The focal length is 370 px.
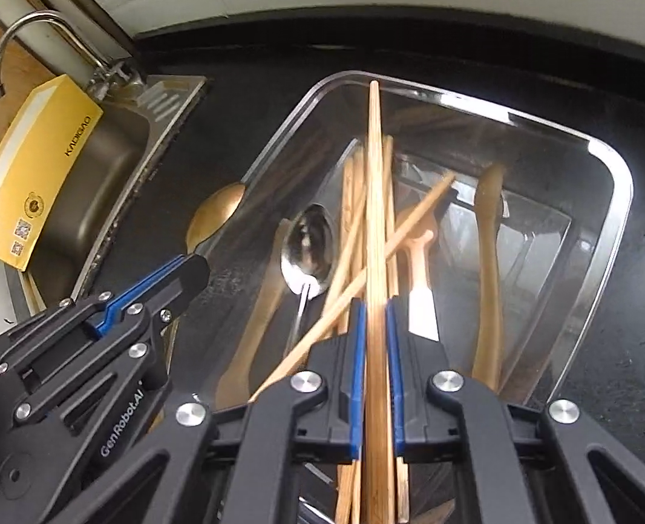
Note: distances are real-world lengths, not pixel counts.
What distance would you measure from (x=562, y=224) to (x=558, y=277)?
3.1cm

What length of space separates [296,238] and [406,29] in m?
0.188

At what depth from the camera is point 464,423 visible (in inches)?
2.54

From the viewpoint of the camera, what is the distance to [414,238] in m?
0.205

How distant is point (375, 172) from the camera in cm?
14.7

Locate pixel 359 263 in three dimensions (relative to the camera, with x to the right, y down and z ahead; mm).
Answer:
(20, 1, 201)

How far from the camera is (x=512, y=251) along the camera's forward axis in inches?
7.28

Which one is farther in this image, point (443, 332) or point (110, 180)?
point (110, 180)

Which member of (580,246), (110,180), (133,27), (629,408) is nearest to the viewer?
(629,408)

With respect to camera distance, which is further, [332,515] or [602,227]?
[332,515]

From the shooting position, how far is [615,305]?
0.151m

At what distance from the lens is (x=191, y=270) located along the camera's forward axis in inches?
6.67

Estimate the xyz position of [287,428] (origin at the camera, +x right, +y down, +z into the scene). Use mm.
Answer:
(-8, 33, 68)

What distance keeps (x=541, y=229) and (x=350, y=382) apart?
157 millimetres

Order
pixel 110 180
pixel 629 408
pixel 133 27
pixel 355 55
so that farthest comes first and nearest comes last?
1. pixel 133 27
2. pixel 110 180
3. pixel 355 55
4. pixel 629 408

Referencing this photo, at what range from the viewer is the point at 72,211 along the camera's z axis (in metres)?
0.446

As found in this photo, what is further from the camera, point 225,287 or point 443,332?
point 225,287

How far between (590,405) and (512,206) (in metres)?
0.122

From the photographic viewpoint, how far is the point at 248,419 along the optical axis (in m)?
0.070

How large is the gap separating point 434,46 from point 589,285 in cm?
22.1

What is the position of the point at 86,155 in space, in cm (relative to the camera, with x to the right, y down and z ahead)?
(-38.8, -15.5, 49.2)

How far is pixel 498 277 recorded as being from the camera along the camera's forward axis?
0.594 ft

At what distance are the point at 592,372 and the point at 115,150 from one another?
0.557m
